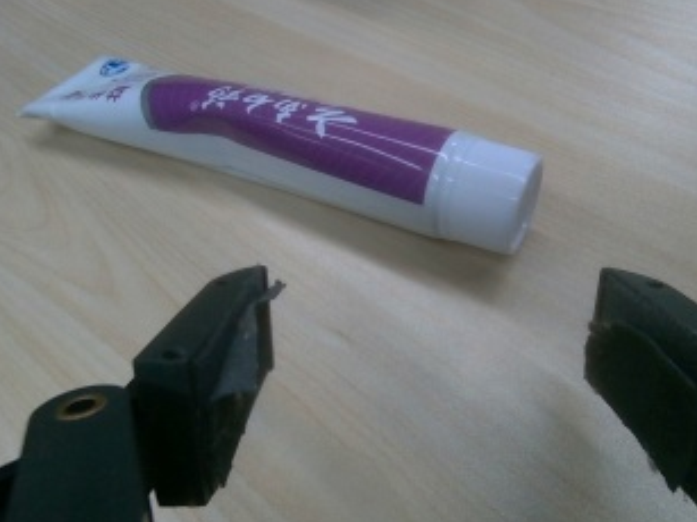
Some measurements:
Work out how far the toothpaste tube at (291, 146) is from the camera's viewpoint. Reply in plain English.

It's roughly 142 millimeters from the lens.

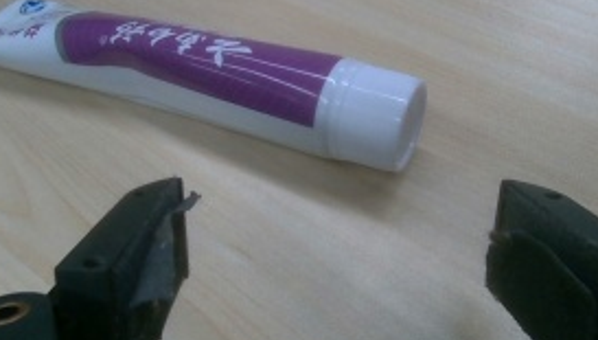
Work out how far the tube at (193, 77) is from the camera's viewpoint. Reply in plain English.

It's roughly 146 millimeters from the lens.

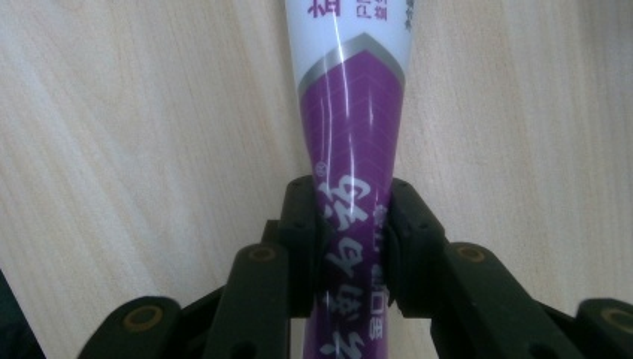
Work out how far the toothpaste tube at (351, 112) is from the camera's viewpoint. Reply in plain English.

It's roughly 68 millimeters from the lens.

